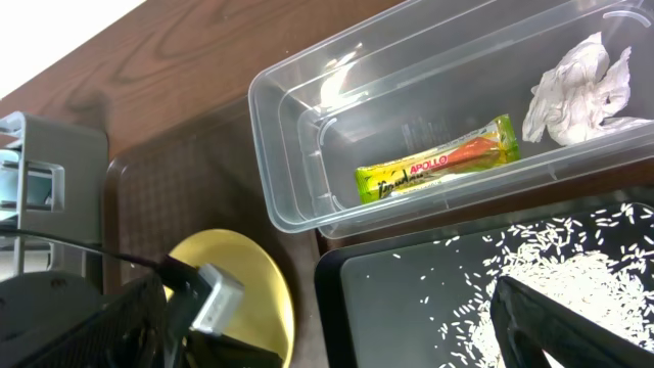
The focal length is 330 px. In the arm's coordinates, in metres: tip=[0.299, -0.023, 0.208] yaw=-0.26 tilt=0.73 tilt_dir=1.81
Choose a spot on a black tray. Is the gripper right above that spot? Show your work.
Black tray: pixel (384, 335)
Going straight down, the gripper lands at: (421, 267)
Error right in the picture ~ -0.034 m
Error up in the picture ~ -0.061 m
Picture right, in the arm's axes = (cos(yaw), sin(yaw)) = (cos(-0.26), sin(-0.26)) = (0.966, -0.257)
Picture up, in the arm's axes = (-sin(yaw), cos(yaw)) = (0.257, 0.966)
Move = error right * picture right + error up * picture up = -0.034 * (0.966, -0.257) + (-0.061) * (0.257, 0.966) = (-0.049, -0.050) m
New position = tip + move = (0.299, -0.023) + (-0.049, -0.050) = (0.250, -0.073) m
Length of the move = sqrt((-0.049)**2 + (-0.050)**2) = 0.070 m
Lined up (within 0.02 m)? 0.070 >= 0.02, so no
